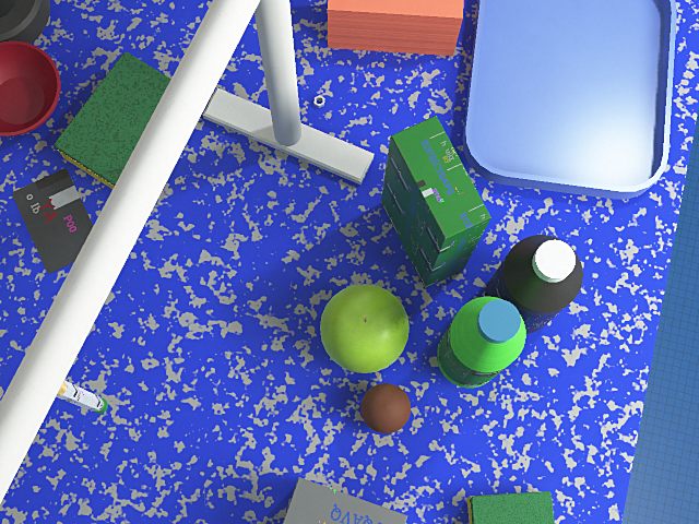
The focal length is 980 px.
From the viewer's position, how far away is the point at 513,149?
91.2 cm

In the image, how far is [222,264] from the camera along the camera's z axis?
88.5cm

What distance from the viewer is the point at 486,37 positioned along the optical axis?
3.081 feet

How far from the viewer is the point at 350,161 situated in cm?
89.7

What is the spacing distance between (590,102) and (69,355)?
579 mm

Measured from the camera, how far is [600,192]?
89.3 cm

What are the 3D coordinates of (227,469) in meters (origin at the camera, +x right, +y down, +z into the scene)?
(-0.104, 0.178, 0.841)

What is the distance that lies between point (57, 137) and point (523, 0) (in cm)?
46.1

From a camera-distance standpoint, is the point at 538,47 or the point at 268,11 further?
the point at 538,47

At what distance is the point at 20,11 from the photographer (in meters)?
0.904

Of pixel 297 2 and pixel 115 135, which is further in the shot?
pixel 297 2

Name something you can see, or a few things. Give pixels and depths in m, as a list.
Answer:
- block (395, 25): 0.886 m
- ball (386, 408): 0.813 m
- pencil (82, 397): 0.612 m
- box (431, 201): 0.725 m

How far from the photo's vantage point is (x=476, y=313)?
0.728 m

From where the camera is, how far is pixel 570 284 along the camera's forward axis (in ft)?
2.504

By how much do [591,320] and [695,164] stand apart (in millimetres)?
954

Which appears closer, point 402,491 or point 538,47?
point 402,491

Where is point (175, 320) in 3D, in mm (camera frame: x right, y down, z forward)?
(-154, 52, 872)

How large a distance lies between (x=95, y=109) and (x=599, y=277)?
0.478 meters
